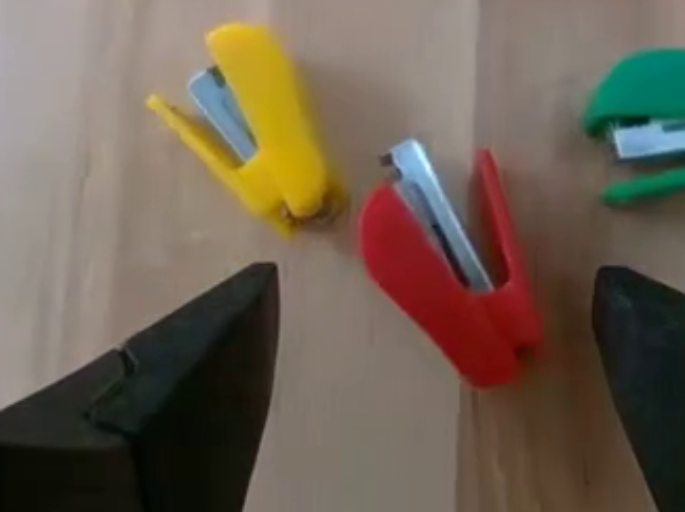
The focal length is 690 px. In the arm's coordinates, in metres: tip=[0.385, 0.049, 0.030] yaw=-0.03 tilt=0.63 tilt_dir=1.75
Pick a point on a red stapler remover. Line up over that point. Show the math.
Red stapler remover: pixel (471, 308)
Going straight down, the gripper lands at: (444, 313)
Error right in the picture ~ 0.004 m
Error up in the picture ~ 0.001 m
Picture right, in the arm's axes = (cos(yaw), sin(yaw)) = (cos(-0.03), sin(-0.03)) = (1.000, -0.030)
Picture up, in the arm's axes = (-sin(yaw), cos(yaw)) = (0.030, 1.000)
Move = error right * picture right + error up * picture up = 0.004 * (1.000, -0.030) + 0.001 * (0.030, 1.000) = (0.004, 0.001) m
Target = tip + move = (0.385, 0.049) + (0.004, 0.001) = (0.389, 0.050) m
Distance to move = sqrt(0.004**2 + 0.001**2) = 0.004 m
Lined up to begin with (within 0.02 m)? 0.004 < 0.02, so yes
